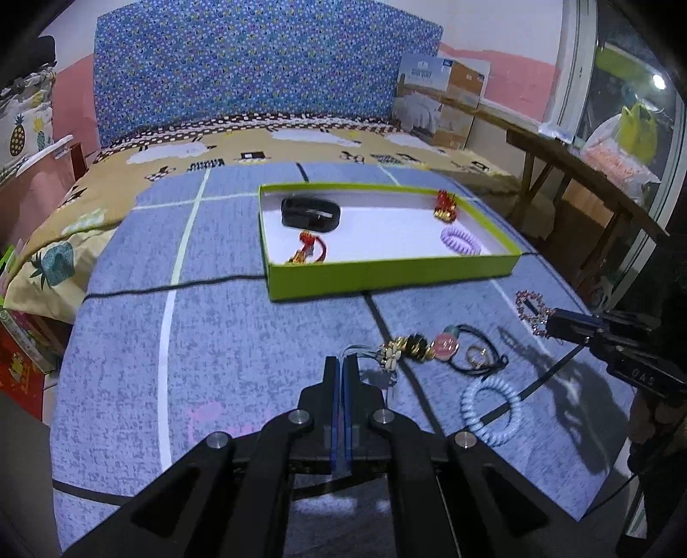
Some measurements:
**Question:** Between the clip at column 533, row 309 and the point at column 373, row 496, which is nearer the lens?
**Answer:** The point at column 373, row 496.

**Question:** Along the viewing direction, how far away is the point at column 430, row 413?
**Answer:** About 5.7 inches.

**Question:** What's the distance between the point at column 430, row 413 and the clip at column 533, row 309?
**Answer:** About 4.8 inches.

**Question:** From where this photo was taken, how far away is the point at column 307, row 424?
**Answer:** About 2.9 inches.

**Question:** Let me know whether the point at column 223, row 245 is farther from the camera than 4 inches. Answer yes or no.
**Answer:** Yes.

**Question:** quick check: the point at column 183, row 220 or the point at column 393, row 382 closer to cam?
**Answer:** The point at column 393, row 382.

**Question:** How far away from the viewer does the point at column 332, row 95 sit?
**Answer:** About 45.4 inches.

